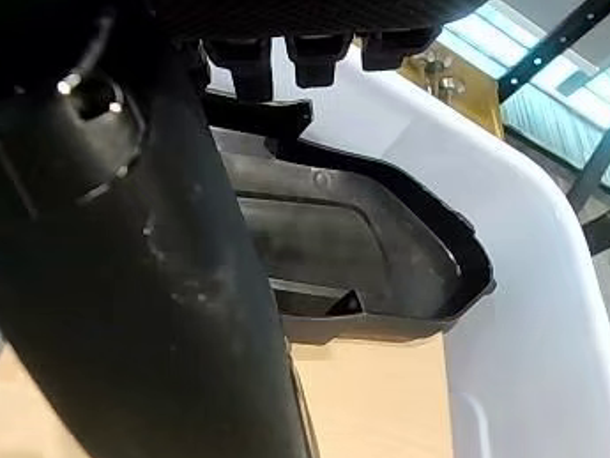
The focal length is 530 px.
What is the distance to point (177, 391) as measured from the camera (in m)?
0.074

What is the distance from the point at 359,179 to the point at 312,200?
48 millimetres

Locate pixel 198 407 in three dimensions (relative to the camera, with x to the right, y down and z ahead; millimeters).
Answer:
(-15, 26, 77)

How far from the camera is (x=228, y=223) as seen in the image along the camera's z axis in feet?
0.231

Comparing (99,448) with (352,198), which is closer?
(99,448)

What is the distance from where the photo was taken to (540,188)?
374 millimetres

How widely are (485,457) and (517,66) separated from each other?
89.7cm

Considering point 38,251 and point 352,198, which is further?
point 352,198

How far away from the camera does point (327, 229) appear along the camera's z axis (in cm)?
34.0

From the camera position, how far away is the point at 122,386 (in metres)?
0.070

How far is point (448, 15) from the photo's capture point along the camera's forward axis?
7.3 cm

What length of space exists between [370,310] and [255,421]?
237mm

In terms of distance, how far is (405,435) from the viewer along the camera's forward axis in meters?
0.289

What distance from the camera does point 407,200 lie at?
385 mm

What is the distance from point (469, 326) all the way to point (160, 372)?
0.306 meters

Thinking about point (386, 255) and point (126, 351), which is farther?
point (386, 255)

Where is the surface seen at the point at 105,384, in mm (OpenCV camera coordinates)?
(-27, 21, 69)
